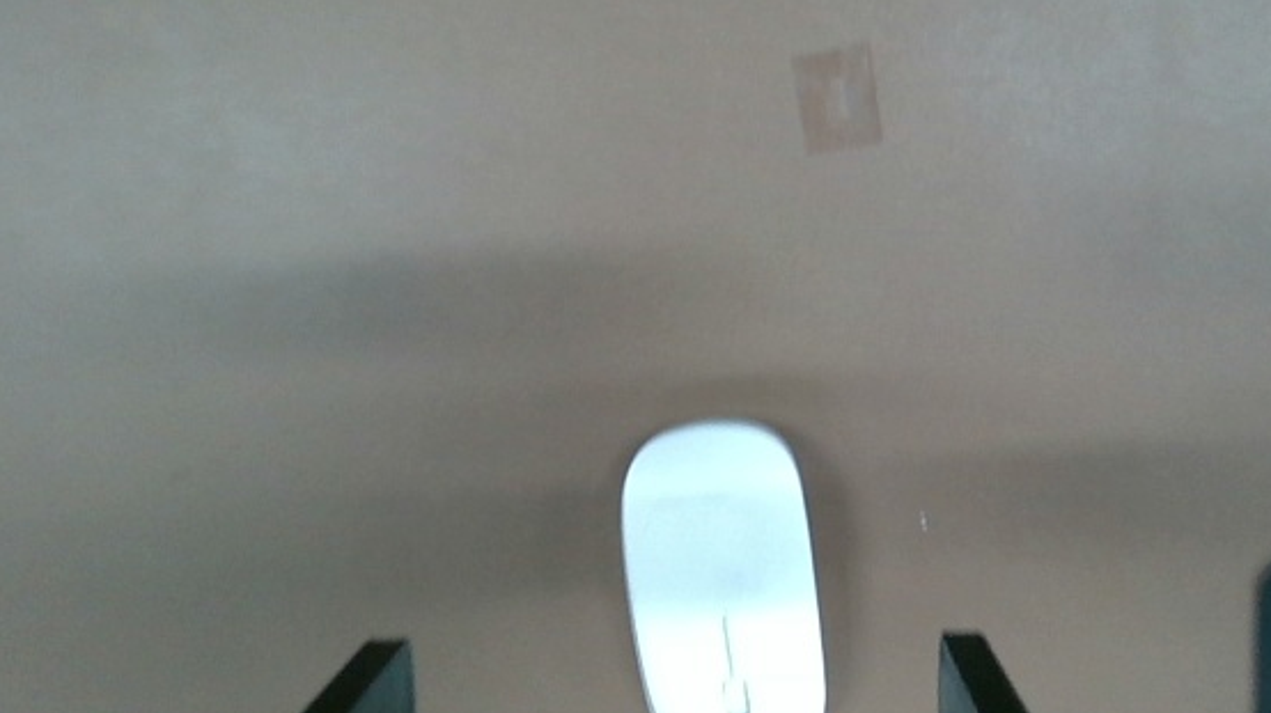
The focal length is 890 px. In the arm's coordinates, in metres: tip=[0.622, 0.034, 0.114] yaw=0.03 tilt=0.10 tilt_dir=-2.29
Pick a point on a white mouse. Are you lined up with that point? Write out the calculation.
White mouse: at (723, 590)
Where the gripper would land: (727, 459)
Error right in the picture ≈ -0.002 m
Error up in the picture ≈ -0.042 m
Picture right, in the arm's axes = (cos(yaw), sin(yaw)) = (cos(0.03), sin(0.03)) = (1.000, 0.030)
Picture up, in the arm's axes = (-sin(yaw), cos(yaw)) = (-0.030, 1.000)
Move = error right × picture right + error up × picture up = -0.002 × (1.000, 0.030) + (-0.042) × (-0.030, 1.000) = (-0.001, -0.042) m
New position = tip + move = (0.622, 0.034) + (-0.001, -0.042) = (0.621, -0.008) m
Distance to move = √((-0.001)² + (-0.042)²) = 0.042 m
Lined up (within 0.02 m)? 0.042 ≥ 0.02, so no
